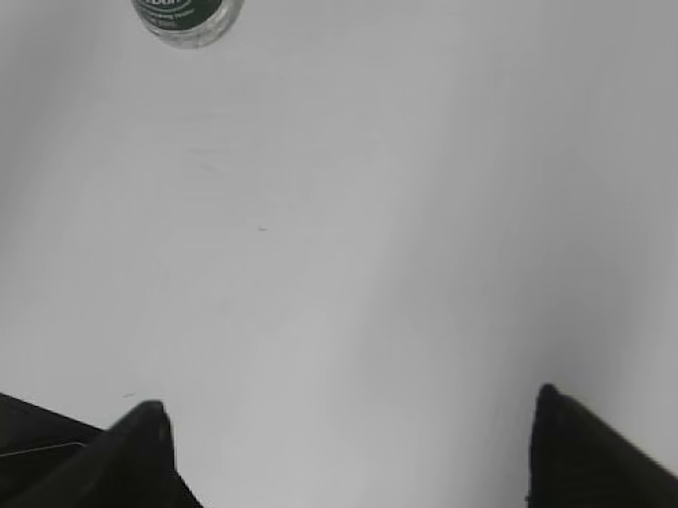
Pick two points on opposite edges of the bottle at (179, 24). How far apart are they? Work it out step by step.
Physical size ≈ 5.6 cm
Edge pixels: (143, 24), (232, 24)
Size in pixels = 232 - 143 = 89 px
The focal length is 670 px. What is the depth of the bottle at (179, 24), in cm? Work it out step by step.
Distance = focal length * physical size / size in pixels = 670 * 5.6 / 89 = 42.2 cm
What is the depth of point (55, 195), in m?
0.411
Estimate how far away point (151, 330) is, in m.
0.395
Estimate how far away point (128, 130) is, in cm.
41.8
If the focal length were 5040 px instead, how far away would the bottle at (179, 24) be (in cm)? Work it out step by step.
Distance = focal length * physical size / size in pixels = 5040 * 5.6 / 89 = 317.1 cm
